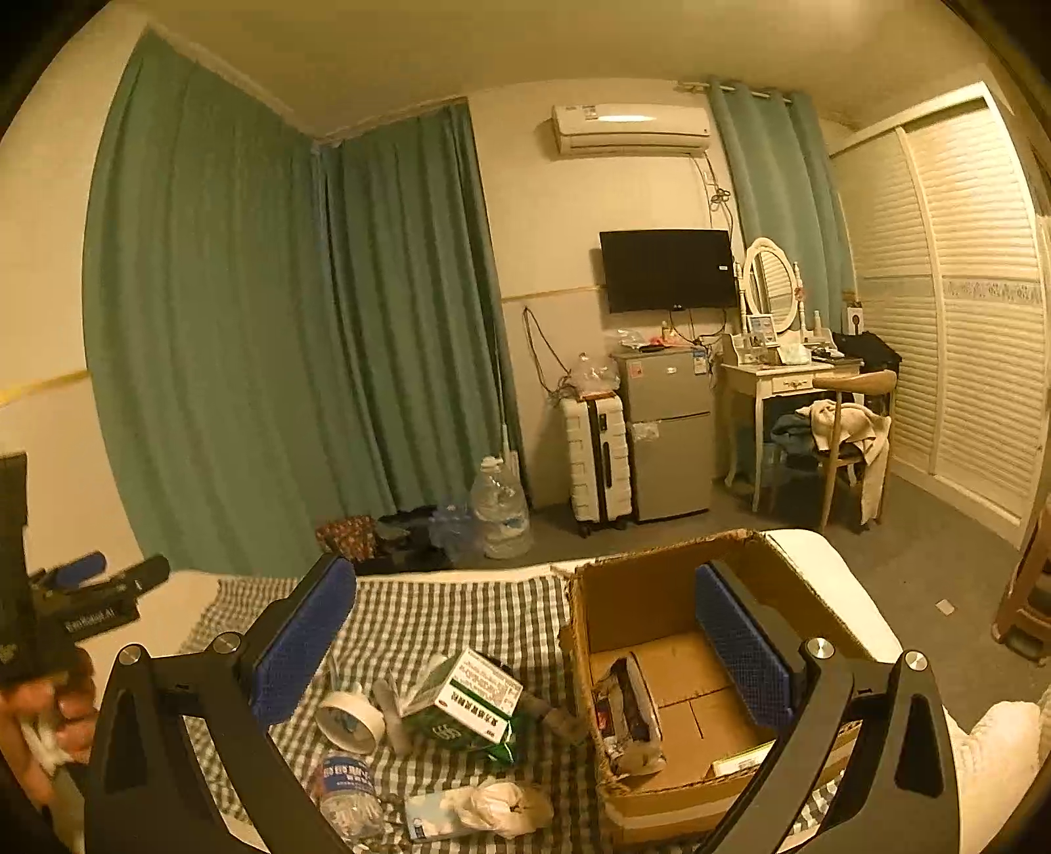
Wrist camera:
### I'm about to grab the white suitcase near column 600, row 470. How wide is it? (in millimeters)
264

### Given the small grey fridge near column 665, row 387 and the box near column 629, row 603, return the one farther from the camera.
small grey fridge

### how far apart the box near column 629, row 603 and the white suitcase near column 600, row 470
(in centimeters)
137.3

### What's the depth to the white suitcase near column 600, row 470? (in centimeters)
177.7

